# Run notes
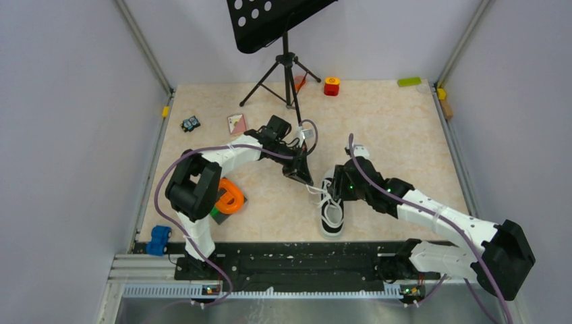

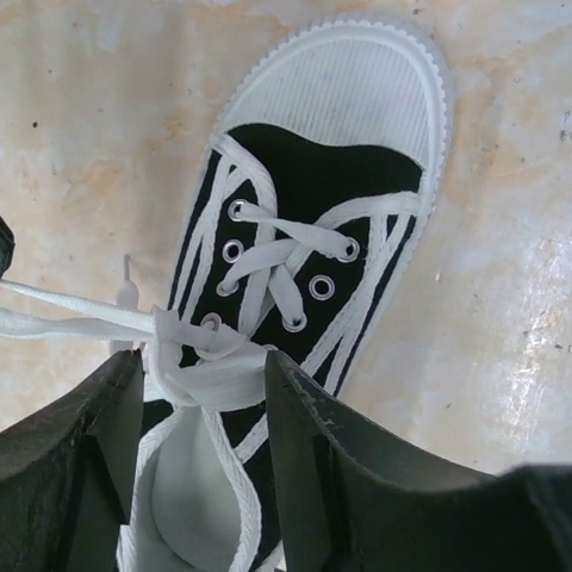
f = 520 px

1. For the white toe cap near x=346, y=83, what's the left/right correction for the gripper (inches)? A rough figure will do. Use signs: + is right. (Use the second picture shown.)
2
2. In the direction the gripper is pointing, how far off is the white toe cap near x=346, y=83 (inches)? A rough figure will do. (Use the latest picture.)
3
